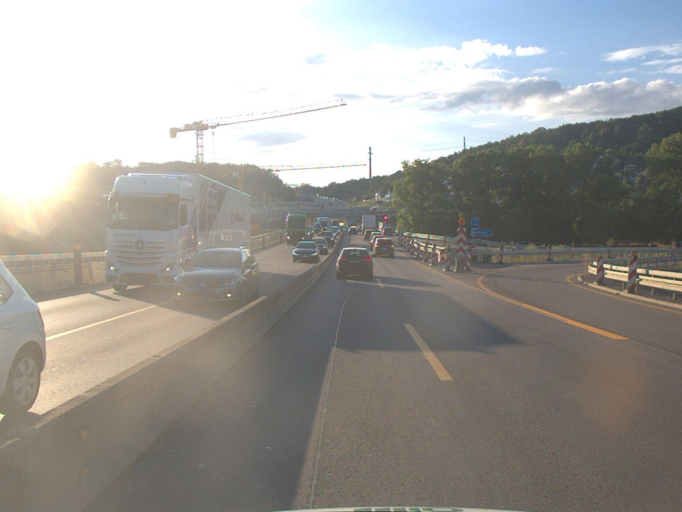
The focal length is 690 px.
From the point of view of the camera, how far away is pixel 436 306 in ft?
61.7

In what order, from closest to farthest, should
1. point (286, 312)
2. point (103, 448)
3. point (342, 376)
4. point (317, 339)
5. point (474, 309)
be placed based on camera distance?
1. point (103, 448)
2. point (342, 376)
3. point (317, 339)
4. point (286, 312)
5. point (474, 309)

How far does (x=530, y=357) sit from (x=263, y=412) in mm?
4918

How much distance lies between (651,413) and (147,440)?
4653 millimetres

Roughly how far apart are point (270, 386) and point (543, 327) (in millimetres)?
7951

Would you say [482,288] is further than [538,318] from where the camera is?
Yes

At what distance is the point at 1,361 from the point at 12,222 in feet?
119

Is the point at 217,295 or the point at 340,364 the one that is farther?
the point at 217,295

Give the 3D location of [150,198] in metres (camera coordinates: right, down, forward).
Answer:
(-6.55, -1.90, 24.01)

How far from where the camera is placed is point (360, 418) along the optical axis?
638 cm

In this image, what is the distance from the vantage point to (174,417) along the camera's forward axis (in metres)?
5.87

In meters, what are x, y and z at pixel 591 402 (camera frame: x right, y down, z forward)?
(2.64, 1.47, 7.13)

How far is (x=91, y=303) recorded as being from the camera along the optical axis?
62.3 feet

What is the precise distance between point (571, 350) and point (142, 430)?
7.64m

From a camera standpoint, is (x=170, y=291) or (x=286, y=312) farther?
(x=170, y=291)

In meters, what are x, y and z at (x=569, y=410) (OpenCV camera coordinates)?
(2.26, 1.46, 6.73)

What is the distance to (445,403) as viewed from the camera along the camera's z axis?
702cm

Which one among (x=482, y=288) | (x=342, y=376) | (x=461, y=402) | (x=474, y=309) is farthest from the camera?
(x=482, y=288)

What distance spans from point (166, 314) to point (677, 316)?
12501mm

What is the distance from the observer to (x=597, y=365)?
31.1ft

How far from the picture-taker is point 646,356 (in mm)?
10224

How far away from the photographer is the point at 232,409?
678 centimetres

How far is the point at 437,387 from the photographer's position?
793 centimetres
